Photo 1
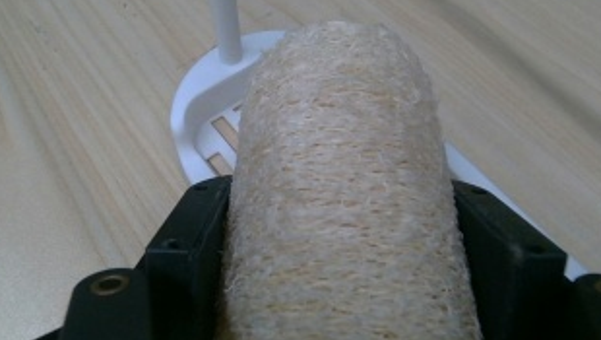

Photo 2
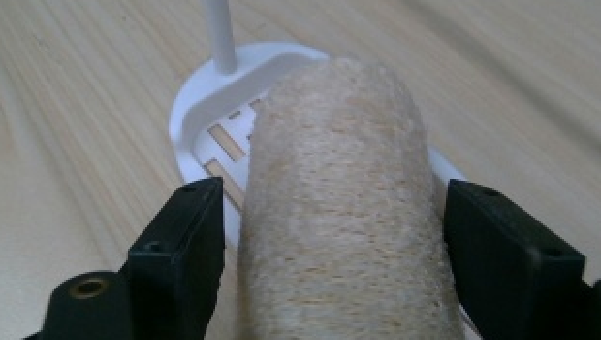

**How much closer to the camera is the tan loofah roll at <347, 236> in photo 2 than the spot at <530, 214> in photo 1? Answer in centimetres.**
6.0 cm

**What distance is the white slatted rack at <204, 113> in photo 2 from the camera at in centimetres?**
approx. 14.3 cm

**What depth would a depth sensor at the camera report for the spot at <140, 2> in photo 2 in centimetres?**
approx. 18.2 cm

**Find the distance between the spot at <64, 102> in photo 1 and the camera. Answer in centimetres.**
approx. 14.7 cm

